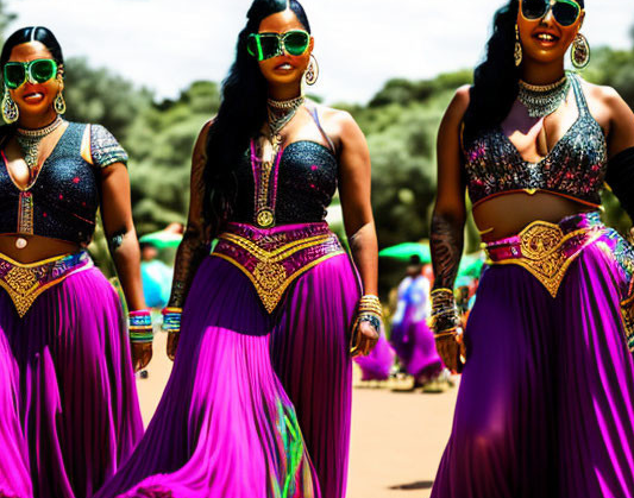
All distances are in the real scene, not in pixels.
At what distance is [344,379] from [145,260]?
1733 cm

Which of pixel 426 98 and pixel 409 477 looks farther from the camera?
pixel 426 98

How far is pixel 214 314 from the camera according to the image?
5448 mm

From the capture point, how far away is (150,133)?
203ft

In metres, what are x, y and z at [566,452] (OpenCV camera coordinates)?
(0.87, 0.71, 4.66)

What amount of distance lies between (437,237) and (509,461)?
931 mm

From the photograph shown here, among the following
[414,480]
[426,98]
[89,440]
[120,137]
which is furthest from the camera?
[426,98]

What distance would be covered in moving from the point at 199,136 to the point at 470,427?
6.43 feet

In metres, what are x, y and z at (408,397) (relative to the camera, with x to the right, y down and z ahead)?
(1.33, 2.17, 19.41)

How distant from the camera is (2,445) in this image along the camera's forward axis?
5510 mm

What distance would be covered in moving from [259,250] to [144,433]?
899 mm

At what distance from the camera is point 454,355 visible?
4.92m

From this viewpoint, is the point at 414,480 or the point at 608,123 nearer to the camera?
the point at 608,123

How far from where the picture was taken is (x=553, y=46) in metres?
5.02

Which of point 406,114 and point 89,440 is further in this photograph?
point 406,114

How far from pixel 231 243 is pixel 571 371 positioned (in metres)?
1.61

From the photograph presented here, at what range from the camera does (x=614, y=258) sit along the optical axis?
190 inches

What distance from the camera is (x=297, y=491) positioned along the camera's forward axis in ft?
17.1

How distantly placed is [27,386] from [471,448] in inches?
82.7

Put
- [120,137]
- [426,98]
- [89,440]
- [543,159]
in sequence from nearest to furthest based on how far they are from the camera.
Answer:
[543,159], [89,440], [120,137], [426,98]

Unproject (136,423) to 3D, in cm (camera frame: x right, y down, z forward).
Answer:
(-83, 80, 606)

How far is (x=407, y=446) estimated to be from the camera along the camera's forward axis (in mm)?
12986

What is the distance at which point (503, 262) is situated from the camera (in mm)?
4936
